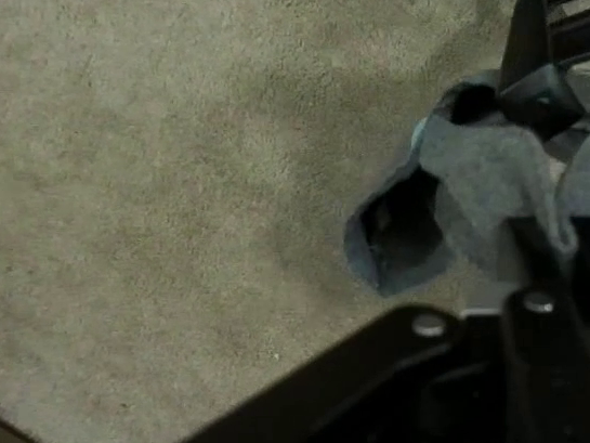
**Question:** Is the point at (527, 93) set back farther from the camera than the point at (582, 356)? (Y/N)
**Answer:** Y.

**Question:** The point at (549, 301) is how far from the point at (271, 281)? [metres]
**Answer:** 1.2 m.

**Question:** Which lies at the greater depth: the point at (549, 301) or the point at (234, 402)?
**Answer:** The point at (234, 402).

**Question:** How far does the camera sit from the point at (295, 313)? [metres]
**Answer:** 1.3 m.

